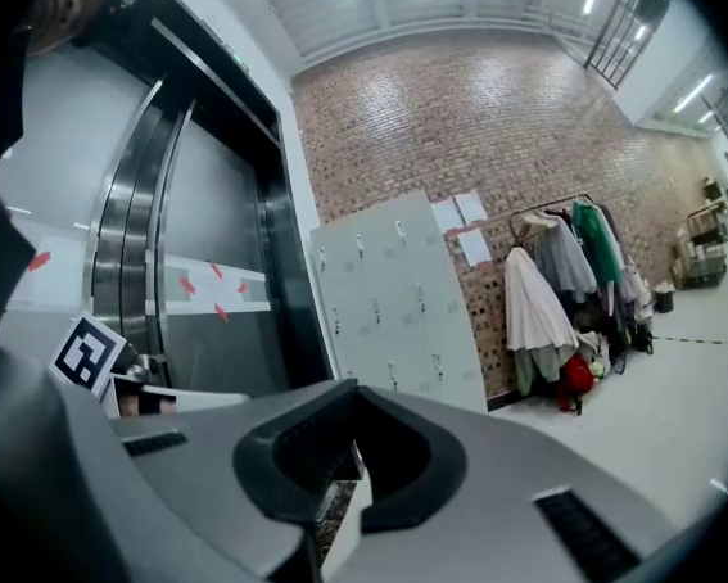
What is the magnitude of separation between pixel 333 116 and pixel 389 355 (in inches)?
108.40

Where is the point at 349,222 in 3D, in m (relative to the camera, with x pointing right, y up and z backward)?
(-0.099, 0.488, -1.318)

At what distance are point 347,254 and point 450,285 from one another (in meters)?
0.705

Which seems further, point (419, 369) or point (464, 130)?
point (464, 130)

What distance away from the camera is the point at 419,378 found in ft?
3.848

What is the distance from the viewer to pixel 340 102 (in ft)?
6.164

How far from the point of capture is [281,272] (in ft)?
3.996

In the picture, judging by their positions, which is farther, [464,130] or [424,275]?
[464,130]

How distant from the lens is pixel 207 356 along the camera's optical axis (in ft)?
2.149

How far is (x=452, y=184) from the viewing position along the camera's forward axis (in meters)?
1.549

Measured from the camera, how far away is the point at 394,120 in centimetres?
170.1

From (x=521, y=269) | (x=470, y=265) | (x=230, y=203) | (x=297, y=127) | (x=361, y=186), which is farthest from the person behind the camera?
(x=297, y=127)

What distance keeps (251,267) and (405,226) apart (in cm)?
100.8

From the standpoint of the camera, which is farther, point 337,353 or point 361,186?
point 361,186

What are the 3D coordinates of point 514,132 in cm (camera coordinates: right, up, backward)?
(163.7, 166.3, -139.1)

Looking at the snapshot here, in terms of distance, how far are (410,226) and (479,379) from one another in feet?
3.572

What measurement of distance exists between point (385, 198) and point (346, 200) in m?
0.393

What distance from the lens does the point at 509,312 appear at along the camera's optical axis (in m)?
1.259

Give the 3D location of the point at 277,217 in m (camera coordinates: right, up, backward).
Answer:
(-0.613, 0.524, -1.248)

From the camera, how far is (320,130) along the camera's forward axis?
1910 millimetres

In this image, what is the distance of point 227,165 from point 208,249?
693 millimetres

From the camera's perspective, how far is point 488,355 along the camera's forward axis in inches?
56.92

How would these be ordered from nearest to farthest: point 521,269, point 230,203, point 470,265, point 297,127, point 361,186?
point 230,203
point 521,269
point 470,265
point 361,186
point 297,127
